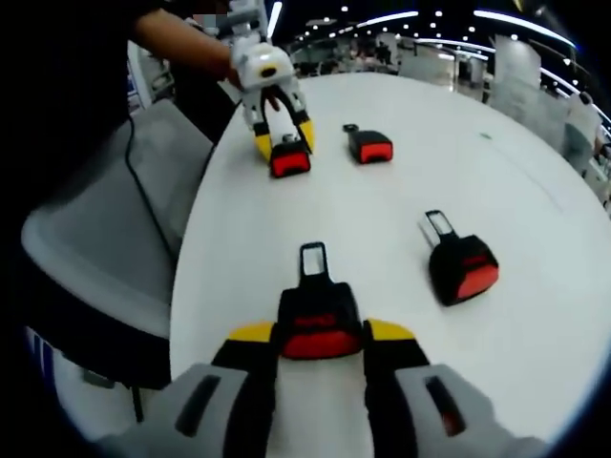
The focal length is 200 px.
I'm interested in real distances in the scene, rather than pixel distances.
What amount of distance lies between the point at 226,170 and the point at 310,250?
0.229 meters

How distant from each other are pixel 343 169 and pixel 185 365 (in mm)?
274

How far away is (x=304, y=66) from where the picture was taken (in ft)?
12.291

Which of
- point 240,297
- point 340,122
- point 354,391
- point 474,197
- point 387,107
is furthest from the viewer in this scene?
point 387,107

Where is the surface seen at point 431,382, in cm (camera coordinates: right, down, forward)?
(4.1, 5.0, 4.6)

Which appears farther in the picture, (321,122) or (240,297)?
(321,122)

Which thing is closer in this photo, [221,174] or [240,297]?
[240,297]

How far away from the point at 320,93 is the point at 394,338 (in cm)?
81.8

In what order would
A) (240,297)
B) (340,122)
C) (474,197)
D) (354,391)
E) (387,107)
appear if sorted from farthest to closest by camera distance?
(387,107), (340,122), (474,197), (240,297), (354,391)

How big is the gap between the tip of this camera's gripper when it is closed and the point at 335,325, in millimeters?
27

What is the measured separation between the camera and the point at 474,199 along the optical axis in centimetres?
18.3

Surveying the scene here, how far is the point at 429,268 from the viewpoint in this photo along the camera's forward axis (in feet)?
0.466

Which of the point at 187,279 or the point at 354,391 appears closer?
the point at 354,391

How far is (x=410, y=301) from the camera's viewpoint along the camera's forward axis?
129 millimetres

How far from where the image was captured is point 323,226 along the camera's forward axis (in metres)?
0.189

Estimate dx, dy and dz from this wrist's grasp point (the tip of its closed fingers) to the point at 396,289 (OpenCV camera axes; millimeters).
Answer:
(59, -21, 12)

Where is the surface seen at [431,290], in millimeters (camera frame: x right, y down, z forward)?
(91, 43, 131)

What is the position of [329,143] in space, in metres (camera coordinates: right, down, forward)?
(0.029, -0.149, 0.307)

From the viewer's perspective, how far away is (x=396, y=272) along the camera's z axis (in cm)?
14.7

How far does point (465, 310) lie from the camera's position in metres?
0.113

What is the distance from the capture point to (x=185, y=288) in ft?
0.539

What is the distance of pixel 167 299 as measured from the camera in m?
0.169

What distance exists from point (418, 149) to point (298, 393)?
34.0cm

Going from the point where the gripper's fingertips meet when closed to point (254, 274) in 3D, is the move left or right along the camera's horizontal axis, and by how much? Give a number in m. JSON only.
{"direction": "left", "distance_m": 0.053}

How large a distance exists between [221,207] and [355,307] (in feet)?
0.665

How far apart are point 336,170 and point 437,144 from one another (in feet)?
0.665

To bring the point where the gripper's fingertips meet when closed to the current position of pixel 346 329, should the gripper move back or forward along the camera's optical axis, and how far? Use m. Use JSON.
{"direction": "back", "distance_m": 0.025}
